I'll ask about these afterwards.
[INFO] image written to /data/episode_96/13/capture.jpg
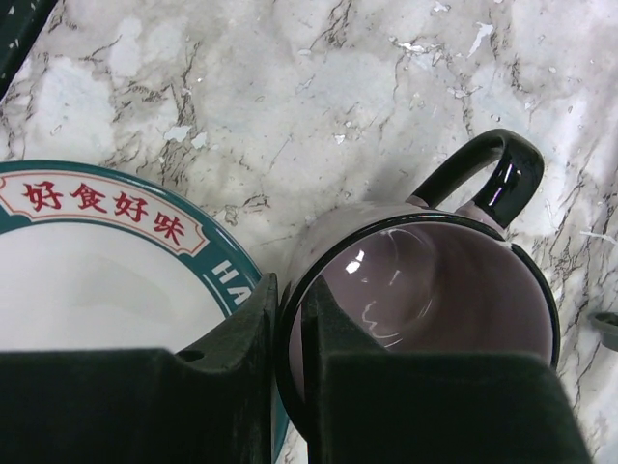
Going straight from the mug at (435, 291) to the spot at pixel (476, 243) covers 51 millimeters.
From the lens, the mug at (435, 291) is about 176 millimeters away.
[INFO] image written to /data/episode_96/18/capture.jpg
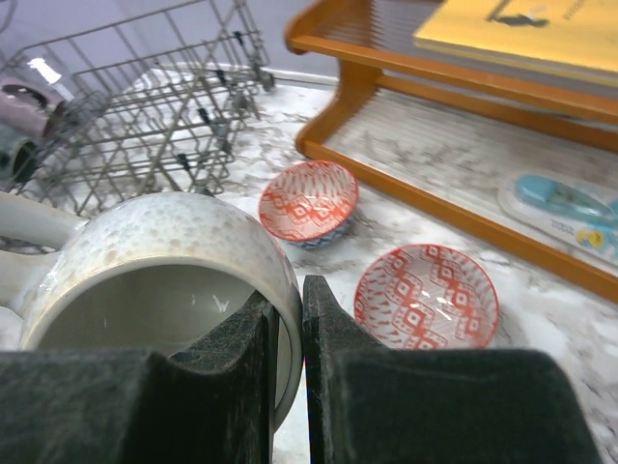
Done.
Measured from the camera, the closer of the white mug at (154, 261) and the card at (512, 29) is the white mug.
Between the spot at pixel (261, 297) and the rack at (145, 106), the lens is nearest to the spot at pixel (261, 297).
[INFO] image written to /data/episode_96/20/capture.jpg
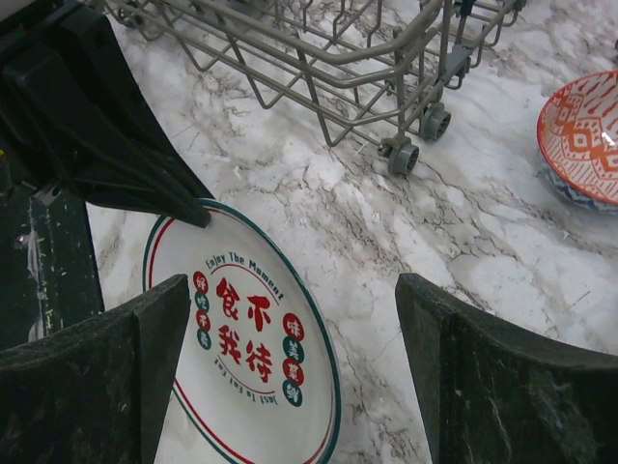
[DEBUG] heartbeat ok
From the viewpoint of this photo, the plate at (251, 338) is 266 millimeters away.
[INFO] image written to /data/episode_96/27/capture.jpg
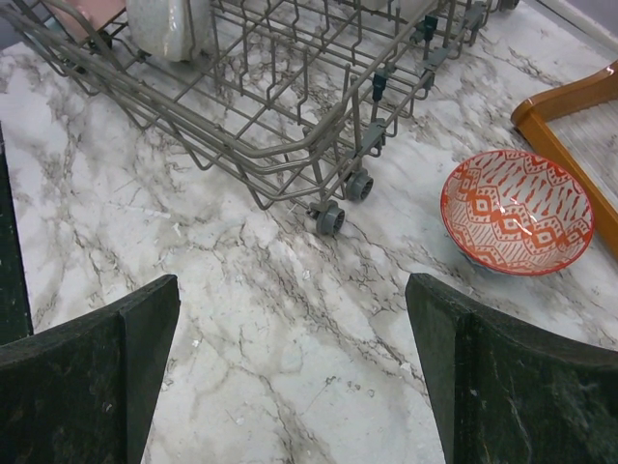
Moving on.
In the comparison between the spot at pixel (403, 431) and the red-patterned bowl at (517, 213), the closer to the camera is the spot at pixel (403, 431).
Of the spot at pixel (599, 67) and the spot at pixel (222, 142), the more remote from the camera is the spot at pixel (599, 67).
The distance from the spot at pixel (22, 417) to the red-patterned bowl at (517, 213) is 383 millimeters.
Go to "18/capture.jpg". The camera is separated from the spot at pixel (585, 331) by 326 millimeters.
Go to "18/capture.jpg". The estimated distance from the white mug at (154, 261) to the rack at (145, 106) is 770 millimeters.
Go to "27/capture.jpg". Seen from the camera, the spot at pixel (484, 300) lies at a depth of 339 millimeters.
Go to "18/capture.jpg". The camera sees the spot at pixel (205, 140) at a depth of 658 millimeters.
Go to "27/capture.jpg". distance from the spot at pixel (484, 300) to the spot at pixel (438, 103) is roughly 236 millimeters
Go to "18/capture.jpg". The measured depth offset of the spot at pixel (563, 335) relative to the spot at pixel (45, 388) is 297 millimeters.
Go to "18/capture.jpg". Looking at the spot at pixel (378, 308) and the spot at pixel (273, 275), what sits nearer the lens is the spot at pixel (273, 275).
